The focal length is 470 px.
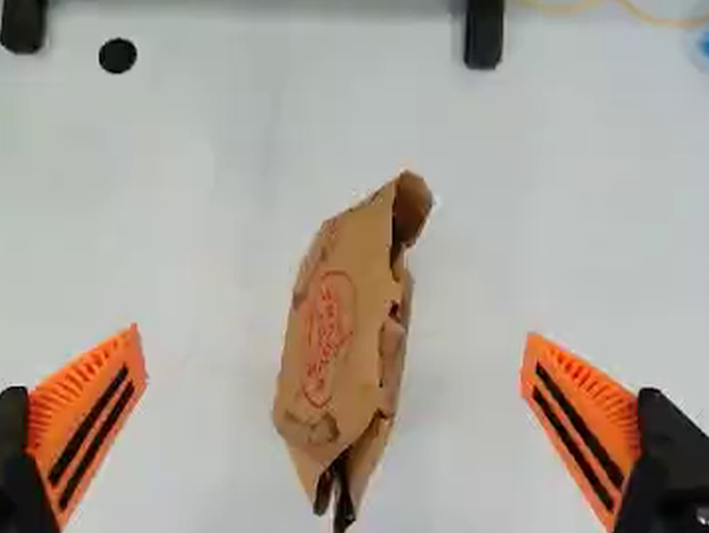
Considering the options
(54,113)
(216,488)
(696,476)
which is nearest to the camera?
(696,476)

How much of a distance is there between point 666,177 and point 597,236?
0.176 metres

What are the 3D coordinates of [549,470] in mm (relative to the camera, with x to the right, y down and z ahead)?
(319, 333, 803)

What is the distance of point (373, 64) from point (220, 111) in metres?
0.302

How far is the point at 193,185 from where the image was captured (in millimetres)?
846

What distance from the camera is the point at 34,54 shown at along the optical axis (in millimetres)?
876

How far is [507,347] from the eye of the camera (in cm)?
82.4

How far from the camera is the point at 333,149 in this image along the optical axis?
0.862 metres

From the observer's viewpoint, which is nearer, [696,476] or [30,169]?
[696,476]

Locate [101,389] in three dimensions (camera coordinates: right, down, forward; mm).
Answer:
(-78, 38, 146)

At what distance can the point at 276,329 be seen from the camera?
0.815 m

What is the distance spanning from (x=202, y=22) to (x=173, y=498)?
0.859 m

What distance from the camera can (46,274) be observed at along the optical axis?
82.0 centimetres

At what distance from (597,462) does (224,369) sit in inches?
29.06

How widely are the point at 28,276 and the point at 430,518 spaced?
79.8cm

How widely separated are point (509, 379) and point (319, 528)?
1.291 feet

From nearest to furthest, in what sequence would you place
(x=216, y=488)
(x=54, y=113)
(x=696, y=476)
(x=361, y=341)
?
1. (x=696, y=476)
2. (x=361, y=341)
3. (x=216, y=488)
4. (x=54, y=113)

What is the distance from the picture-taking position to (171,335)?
2.657 feet

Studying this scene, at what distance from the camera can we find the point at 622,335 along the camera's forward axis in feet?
2.735

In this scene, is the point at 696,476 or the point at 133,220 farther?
the point at 133,220

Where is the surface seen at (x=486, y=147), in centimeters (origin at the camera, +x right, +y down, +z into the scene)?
(24.1, -21.9, 86.9)

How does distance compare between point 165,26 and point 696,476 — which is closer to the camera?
point 696,476

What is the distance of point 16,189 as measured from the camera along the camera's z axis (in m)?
0.838
